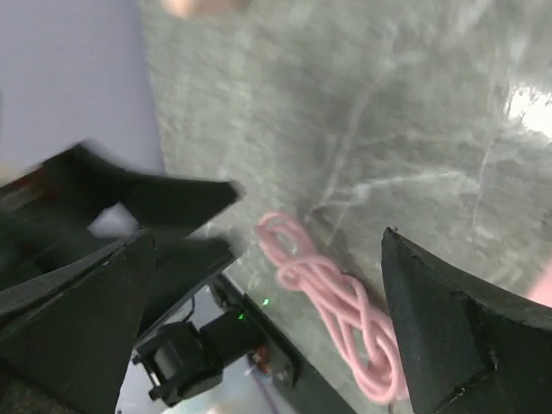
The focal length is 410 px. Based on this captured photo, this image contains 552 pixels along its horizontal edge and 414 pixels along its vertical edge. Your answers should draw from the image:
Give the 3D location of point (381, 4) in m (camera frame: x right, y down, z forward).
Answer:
(0.060, -0.115, 0.224)

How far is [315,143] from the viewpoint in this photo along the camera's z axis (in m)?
0.320

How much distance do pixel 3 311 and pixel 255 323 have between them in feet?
1.615

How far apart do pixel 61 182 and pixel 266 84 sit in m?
0.177

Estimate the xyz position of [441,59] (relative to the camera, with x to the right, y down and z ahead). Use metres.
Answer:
(0.087, -0.077, 0.209)

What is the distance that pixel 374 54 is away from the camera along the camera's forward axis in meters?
0.241

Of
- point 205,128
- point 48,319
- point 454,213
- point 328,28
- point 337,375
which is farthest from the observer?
point 205,128

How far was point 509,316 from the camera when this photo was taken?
0.237 ft

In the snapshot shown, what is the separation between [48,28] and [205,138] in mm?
248

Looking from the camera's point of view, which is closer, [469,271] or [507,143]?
[507,143]

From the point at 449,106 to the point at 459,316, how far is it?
16.2 centimetres

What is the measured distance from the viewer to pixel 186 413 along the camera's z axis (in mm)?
682

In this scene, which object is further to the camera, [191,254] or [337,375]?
[337,375]

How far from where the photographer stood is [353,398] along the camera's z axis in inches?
16.84

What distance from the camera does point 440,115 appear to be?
222 millimetres

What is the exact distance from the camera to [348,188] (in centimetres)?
30.8

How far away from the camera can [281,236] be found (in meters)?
0.400

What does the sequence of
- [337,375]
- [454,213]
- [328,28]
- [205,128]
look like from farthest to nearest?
[205,128] → [337,375] → [328,28] → [454,213]

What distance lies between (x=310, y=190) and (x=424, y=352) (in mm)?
250

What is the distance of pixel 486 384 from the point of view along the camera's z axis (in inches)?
2.90

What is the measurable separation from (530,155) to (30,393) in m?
0.212

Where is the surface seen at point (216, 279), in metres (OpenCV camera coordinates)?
(-0.087, 0.108, 0.610)

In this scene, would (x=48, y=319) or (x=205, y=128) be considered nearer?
(x=48, y=319)
